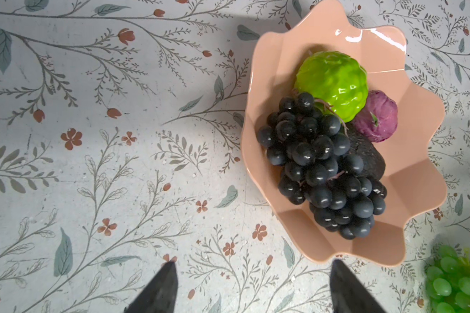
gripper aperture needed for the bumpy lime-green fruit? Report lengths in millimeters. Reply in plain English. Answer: I'd put it at 49 mm.
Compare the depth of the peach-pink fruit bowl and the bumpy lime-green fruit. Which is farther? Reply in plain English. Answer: Probably the peach-pink fruit bowl.
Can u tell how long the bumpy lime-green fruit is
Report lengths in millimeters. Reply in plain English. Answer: Maybe 70 mm.
